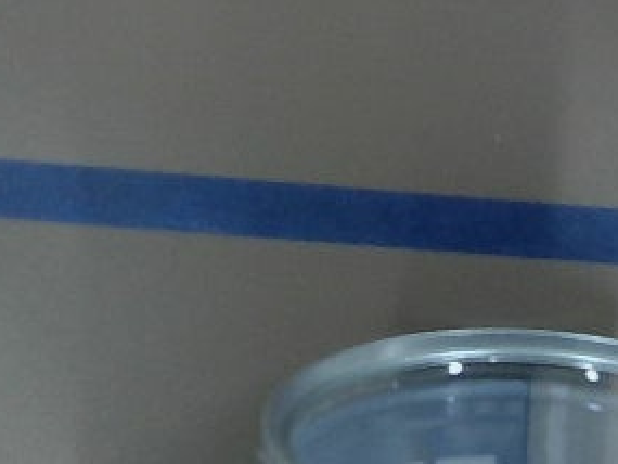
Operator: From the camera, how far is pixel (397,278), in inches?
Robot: 7.0 in
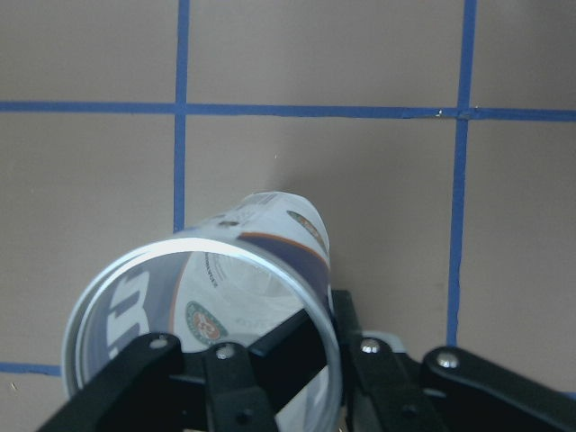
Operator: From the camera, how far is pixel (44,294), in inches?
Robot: 14.9 in
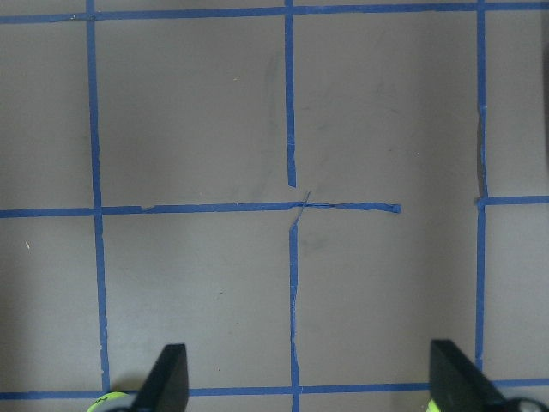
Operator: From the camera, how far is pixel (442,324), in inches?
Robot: 19.8 in
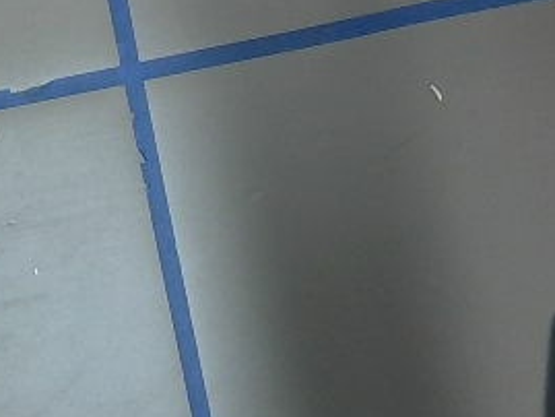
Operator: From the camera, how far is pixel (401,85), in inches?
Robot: 19.0 in
